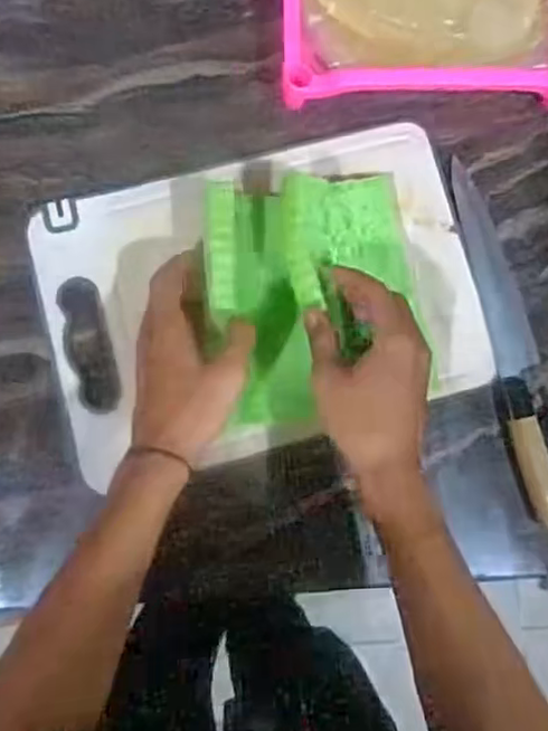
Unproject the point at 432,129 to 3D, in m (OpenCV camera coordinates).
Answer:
(0.139, -0.208, 0.594)

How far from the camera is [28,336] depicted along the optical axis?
577 millimetres

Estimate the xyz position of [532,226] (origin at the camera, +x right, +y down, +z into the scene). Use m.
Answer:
(0.233, -0.126, 0.618)

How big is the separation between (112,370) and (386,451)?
0.255 m

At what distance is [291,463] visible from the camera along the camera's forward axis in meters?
0.587

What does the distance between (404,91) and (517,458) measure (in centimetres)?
32.8

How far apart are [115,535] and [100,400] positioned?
0.176 metres

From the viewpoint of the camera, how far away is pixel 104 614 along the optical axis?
1.380 feet

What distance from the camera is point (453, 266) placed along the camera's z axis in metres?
0.599

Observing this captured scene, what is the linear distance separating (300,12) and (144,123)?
0.167 meters

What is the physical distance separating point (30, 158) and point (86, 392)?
0.207 m

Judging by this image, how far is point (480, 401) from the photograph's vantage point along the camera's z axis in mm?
614

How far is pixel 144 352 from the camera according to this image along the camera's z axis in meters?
0.505

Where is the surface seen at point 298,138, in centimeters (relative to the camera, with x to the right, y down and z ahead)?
(2.1, -19.8, 59.0)

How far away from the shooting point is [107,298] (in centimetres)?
58.6

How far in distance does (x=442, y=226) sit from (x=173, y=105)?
0.262 metres

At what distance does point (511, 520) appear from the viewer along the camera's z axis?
2.053ft

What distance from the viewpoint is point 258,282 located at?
55.9 centimetres
